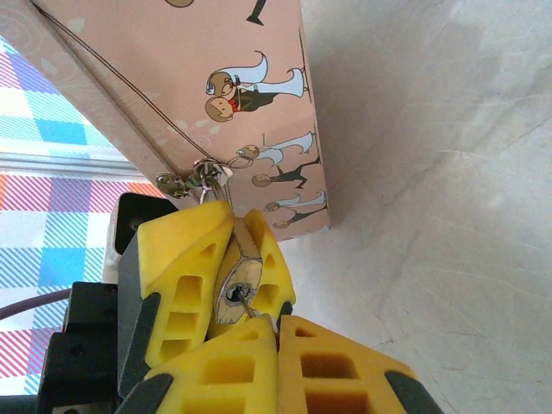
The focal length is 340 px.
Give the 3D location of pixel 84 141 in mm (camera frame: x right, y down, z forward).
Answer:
(-424, -150, 762)

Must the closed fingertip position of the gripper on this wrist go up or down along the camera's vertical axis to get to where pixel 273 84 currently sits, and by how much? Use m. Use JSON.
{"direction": "up", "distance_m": 0.081}

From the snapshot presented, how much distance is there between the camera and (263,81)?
125 millimetres

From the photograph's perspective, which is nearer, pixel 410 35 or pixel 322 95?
pixel 410 35

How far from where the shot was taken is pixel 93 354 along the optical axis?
14.0 centimetres

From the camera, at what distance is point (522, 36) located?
13.9 centimetres

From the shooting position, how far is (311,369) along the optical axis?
0.072 meters

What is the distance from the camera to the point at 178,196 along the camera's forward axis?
0.175 metres

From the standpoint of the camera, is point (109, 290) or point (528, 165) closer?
point (528, 165)

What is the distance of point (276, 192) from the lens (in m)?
0.191

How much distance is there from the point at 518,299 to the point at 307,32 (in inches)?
11.06

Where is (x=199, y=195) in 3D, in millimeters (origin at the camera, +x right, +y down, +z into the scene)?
(-38, -7, 177)

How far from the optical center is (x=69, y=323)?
0.142 m

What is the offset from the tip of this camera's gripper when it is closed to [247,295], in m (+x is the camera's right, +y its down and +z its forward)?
(-0.010, -0.005, 0.026)

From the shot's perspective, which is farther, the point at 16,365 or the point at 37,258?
the point at 37,258

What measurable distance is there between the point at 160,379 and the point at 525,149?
0.505ft

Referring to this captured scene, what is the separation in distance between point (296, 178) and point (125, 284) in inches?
3.86

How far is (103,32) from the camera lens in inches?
3.93

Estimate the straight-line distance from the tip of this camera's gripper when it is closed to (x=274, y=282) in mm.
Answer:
38

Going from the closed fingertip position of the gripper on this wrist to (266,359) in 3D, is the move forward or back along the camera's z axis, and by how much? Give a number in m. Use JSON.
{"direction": "back", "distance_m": 0.025}

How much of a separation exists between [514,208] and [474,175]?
0.078 feet

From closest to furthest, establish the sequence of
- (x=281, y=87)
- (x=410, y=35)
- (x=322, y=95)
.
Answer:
(x=281, y=87)
(x=410, y=35)
(x=322, y=95)

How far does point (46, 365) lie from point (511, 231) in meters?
0.195

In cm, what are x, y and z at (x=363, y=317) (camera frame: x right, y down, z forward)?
(6.2, 7.4, 22.7)

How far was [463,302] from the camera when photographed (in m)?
0.159

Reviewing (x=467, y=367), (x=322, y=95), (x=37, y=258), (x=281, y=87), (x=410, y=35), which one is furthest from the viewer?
(x=37, y=258)

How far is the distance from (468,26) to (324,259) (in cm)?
18.0
